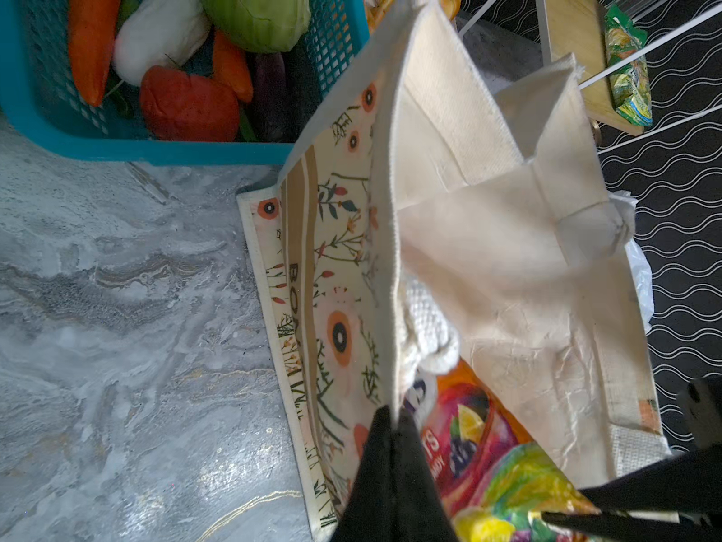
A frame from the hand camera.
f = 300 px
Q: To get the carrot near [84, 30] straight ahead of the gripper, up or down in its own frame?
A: up
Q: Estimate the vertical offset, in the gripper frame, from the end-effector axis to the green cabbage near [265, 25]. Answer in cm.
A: up: 13.7
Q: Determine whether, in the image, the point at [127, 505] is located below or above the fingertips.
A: below
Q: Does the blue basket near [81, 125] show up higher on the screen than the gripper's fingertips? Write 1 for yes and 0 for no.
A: 1
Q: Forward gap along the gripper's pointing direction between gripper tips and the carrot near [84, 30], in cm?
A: 21.9
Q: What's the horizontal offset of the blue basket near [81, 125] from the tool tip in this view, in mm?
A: left: 225
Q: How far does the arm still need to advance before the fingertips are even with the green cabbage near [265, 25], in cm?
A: 26.7
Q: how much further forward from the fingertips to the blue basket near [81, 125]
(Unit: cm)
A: 17.5
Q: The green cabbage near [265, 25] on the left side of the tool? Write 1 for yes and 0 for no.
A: 1
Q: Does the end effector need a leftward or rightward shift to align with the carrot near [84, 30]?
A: left
